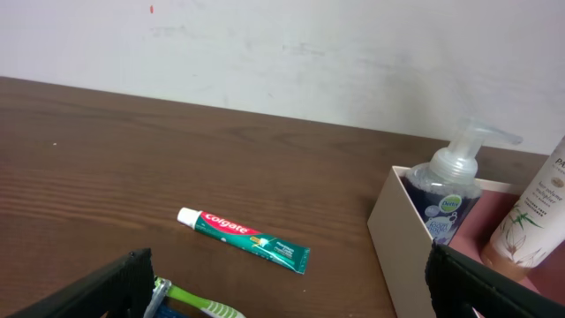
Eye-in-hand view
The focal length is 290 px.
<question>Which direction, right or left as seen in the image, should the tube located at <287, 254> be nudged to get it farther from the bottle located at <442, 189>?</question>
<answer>Left.</answer>
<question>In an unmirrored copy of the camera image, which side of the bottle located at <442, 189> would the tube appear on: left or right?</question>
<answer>Left.</answer>
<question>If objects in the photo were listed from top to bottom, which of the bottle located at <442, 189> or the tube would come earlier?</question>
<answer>The bottle.</answer>
